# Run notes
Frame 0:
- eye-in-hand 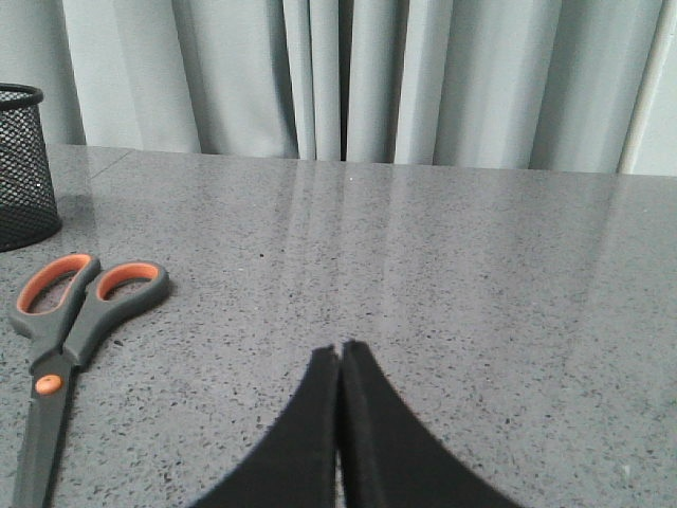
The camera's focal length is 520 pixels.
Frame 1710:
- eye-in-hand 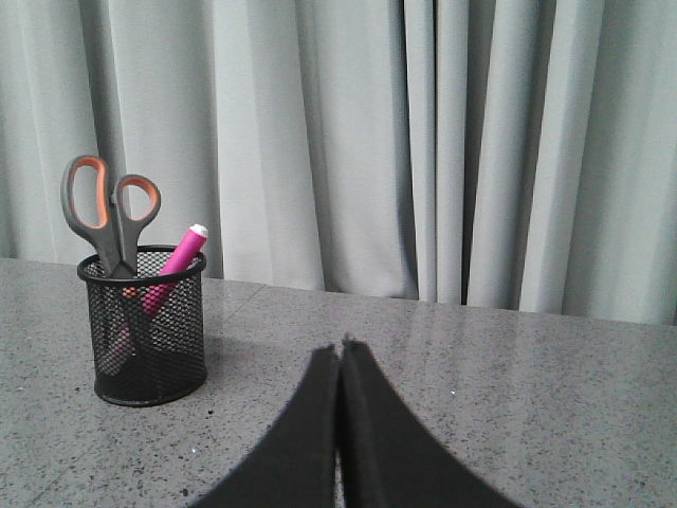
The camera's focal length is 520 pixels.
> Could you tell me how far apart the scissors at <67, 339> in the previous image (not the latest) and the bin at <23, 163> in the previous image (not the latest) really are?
I get 16.0 centimetres.
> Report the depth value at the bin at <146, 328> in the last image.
Depth: 36.7 centimetres.
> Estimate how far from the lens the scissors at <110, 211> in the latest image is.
Roughly 40.5 centimetres from the viewpoint.
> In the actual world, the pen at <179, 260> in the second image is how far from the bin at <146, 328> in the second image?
I'd say 6.0 centimetres.
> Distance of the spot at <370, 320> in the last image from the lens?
Its depth is about 54.3 centimetres.
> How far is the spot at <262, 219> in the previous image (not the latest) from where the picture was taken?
Looks like 43.0 centimetres.
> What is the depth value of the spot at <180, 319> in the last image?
Its depth is about 38.0 centimetres.
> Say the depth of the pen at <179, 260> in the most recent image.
Approximately 40.4 centimetres.
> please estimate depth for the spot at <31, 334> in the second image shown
47.8 centimetres or so.
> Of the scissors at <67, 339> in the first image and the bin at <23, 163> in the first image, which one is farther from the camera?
It would be the bin.
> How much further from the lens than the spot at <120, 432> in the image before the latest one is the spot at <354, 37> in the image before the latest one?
36.3 centimetres behind.
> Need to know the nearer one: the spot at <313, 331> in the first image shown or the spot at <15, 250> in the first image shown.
The spot at <313, 331> in the first image shown is closer.
